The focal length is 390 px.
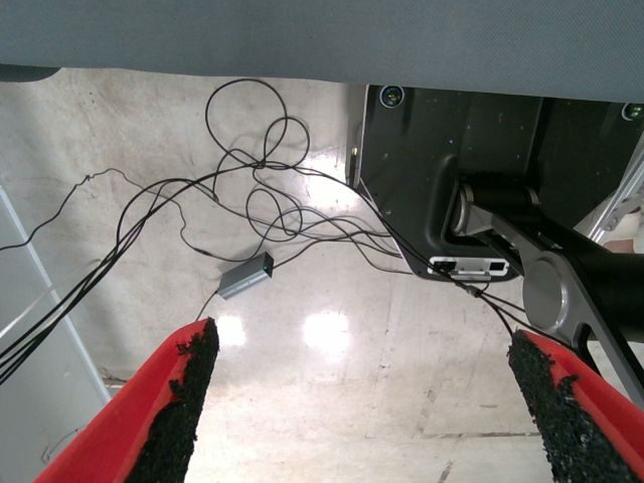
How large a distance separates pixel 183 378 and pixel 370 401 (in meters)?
2.119

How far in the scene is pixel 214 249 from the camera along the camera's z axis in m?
1.395

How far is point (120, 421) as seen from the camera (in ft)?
0.213

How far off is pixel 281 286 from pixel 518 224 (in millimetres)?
982

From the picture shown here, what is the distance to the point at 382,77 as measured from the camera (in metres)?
0.202

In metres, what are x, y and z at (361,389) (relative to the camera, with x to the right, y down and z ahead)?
(0.166, 0.725, 1.959)

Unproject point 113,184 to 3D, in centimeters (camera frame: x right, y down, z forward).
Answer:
(-67.8, -19.1, 122.2)

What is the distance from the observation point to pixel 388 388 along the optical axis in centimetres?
195.7

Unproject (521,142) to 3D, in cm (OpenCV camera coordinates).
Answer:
(43.8, -23.3, 88.1)

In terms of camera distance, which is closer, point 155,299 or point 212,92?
point 212,92

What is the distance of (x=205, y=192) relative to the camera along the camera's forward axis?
1.249 meters

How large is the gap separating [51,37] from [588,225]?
141.0cm

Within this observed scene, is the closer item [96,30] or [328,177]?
[96,30]

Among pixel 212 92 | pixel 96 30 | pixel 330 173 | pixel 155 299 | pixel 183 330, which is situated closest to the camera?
pixel 183 330

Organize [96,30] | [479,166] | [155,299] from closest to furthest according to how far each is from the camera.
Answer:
[96,30]
[479,166]
[155,299]

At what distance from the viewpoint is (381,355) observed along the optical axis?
5.872ft

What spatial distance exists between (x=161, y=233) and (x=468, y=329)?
129.4cm

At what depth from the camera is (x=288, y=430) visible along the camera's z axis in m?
2.194

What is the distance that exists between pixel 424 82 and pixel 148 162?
1154mm

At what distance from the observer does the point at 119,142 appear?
3.739ft

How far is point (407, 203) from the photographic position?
92.8 centimetres

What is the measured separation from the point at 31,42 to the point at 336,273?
4.312ft

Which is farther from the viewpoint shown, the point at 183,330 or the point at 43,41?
the point at 43,41
